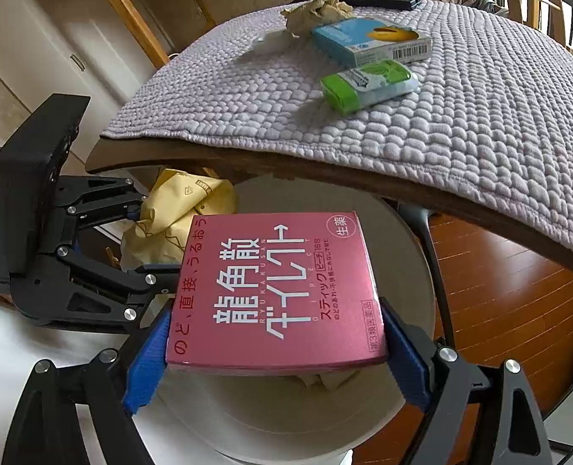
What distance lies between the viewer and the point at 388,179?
0.402 feet

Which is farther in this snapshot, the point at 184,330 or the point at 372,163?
the point at 372,163

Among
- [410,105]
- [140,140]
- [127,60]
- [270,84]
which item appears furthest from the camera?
[127,60]

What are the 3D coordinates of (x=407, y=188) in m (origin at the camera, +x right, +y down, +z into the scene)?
(0.059, -0.021, 0.117)

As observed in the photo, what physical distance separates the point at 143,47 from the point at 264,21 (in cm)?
84.6

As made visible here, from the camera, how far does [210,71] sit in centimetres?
26.0

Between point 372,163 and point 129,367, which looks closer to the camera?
point 129,367

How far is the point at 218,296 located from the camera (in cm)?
9.7

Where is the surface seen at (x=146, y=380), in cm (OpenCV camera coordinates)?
(-4.7, 5.0, 6.8)

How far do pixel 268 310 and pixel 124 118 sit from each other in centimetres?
35.2

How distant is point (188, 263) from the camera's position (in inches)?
4.13

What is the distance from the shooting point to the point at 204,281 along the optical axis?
10.1cm

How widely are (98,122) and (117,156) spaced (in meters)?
1.24

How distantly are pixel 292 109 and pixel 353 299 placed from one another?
0.13m

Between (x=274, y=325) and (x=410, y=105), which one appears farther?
(x=410, y=105)

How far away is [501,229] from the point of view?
9.4 cm

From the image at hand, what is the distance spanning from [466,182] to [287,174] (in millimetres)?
102

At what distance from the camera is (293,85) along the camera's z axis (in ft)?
0.60

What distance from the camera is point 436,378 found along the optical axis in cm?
6.4

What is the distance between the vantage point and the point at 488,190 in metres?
0.10

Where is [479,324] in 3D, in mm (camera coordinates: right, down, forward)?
(801, 379, 815)

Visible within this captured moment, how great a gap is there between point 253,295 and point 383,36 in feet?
0.69

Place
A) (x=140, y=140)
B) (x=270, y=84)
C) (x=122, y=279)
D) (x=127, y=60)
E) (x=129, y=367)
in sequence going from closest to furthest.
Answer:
(x=129, y=367) < (x=122, y=279) < (x=270, y=84) < (x=140, y=140) < (x=127, y=60)
